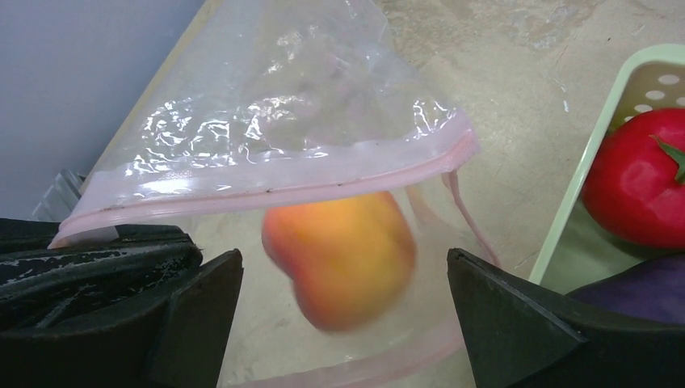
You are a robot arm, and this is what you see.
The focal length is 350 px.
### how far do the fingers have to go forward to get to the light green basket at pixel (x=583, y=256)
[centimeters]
5.1 cm

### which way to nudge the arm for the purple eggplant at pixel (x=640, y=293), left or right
Right

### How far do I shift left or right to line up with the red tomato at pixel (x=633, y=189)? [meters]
Right: 0.152 m

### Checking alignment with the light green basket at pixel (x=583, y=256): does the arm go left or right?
Right

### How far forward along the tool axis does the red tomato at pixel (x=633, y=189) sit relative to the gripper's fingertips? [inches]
1.8 in

